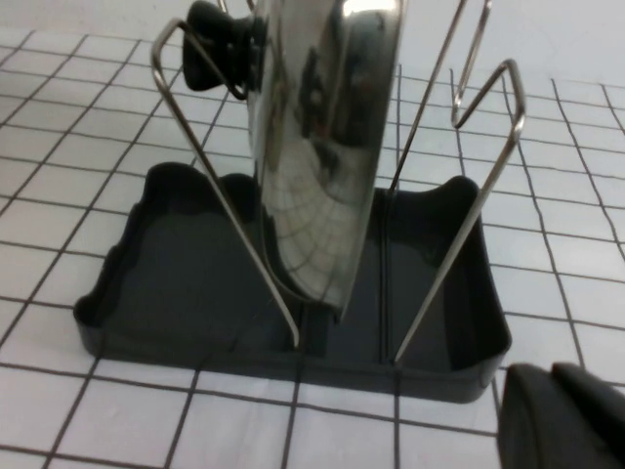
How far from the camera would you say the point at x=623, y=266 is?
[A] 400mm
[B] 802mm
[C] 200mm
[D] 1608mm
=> A
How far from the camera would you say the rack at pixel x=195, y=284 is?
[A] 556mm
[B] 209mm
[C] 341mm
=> C
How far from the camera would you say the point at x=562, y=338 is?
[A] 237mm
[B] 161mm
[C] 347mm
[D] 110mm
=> C
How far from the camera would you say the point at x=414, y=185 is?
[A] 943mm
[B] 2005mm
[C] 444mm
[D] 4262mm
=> C
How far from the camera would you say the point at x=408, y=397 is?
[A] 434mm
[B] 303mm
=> B
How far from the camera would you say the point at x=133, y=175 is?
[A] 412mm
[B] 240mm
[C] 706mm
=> A
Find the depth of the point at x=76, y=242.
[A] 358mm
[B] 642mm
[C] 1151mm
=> A
